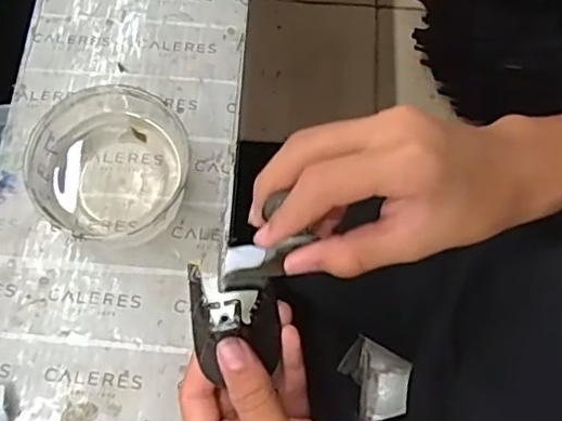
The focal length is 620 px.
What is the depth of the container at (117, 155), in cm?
48.1
